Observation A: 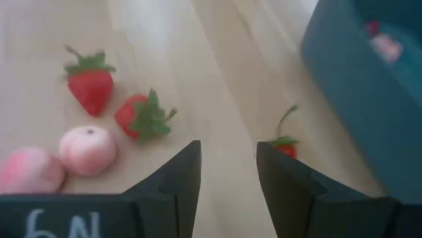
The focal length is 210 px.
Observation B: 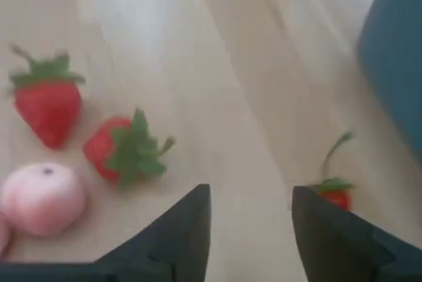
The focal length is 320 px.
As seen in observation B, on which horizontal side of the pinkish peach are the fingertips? right
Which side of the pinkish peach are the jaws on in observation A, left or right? right
